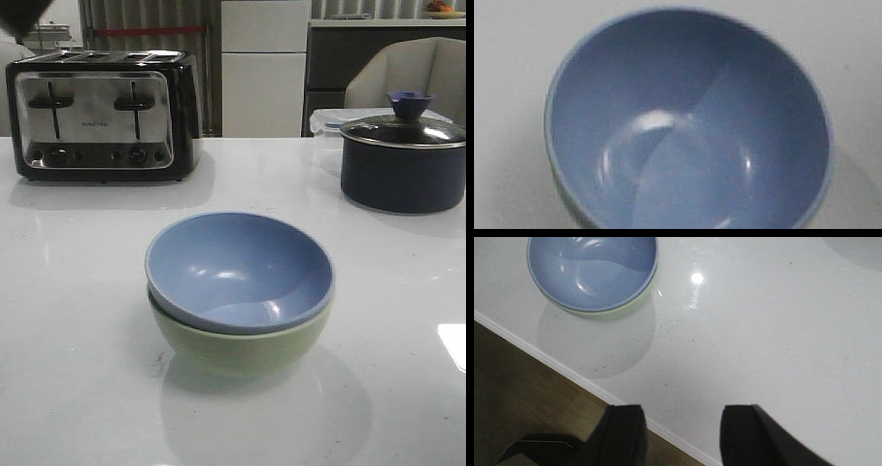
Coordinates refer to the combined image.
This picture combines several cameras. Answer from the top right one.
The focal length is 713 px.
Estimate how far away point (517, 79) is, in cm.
42.4
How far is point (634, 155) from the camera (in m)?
0.378
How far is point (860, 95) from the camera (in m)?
0.415
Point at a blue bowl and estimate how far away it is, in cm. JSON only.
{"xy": [687, 136], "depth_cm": 38.4}
